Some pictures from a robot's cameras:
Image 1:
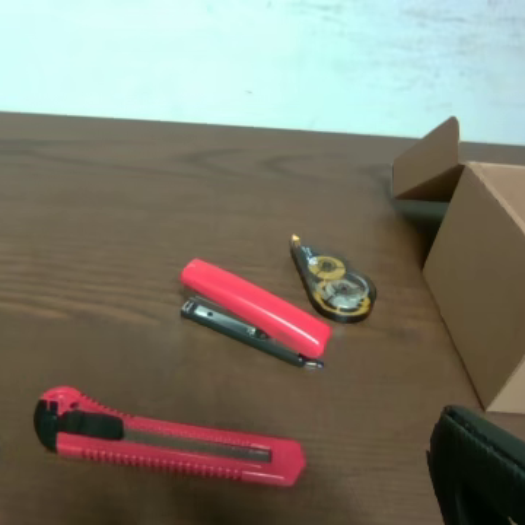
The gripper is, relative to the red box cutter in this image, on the right.
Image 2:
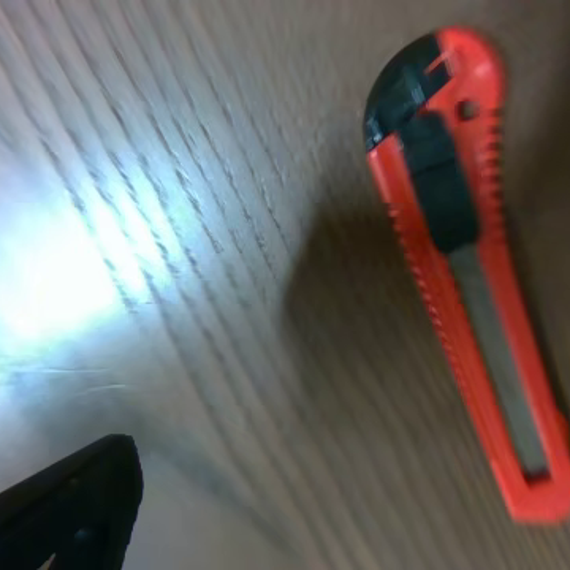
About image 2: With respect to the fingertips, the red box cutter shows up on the right side of the frame.
